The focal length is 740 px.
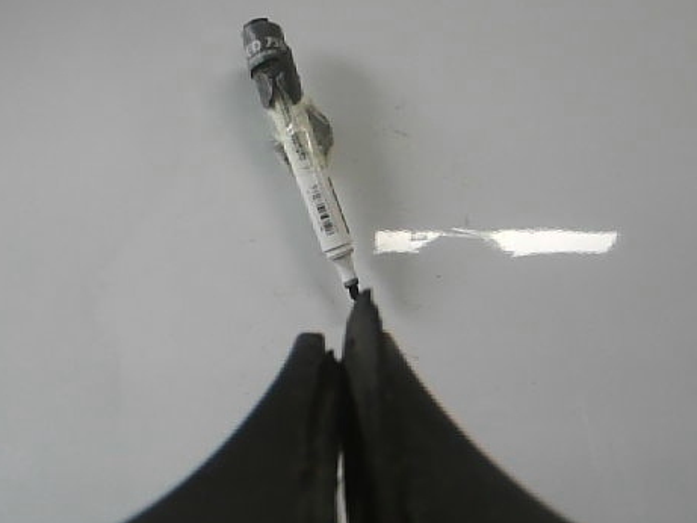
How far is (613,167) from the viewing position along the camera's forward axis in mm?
362

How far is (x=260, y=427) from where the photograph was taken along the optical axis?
8.9cm

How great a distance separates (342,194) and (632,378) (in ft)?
0.531

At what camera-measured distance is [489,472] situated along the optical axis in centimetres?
7.9

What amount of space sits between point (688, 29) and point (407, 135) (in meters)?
0.150

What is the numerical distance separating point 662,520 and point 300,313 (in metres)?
0.191

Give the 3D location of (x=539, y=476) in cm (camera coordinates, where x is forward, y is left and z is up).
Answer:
(35.0, -8.8, -9.9)

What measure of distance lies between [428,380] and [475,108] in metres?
0.135

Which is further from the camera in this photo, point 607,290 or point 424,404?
point 607,290

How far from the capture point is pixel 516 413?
1.156 feet

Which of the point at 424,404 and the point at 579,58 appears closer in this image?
the point at 424,404

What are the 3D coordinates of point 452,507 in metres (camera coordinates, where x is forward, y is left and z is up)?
(0.071, -0.010, -0.023)

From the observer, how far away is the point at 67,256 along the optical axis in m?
0.356

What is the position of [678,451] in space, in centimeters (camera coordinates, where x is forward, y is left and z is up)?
(35.1, -15.2, -8.7)

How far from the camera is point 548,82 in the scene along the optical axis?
1.197 feet

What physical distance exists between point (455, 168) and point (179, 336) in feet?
0.512

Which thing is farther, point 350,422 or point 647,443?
point 647,443

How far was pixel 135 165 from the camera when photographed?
360 mm

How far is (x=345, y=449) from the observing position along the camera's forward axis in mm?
108

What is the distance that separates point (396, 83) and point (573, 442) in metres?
0.190

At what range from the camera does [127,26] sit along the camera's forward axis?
36.6 centimetres
